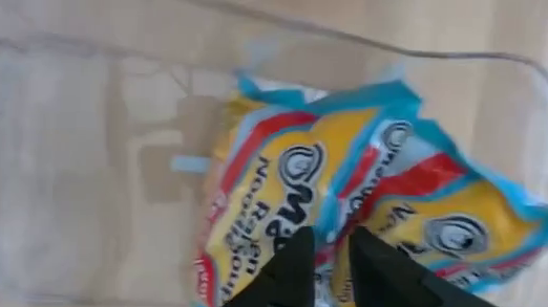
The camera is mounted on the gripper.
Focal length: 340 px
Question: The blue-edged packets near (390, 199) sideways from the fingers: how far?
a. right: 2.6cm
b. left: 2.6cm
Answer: a.

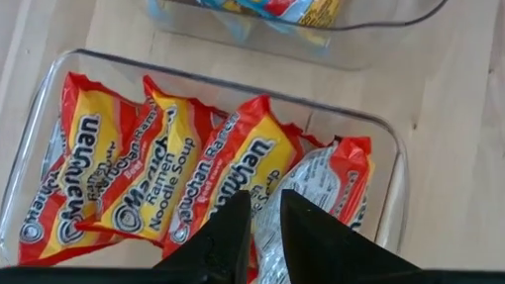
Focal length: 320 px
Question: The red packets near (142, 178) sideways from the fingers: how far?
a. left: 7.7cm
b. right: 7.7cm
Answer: a.

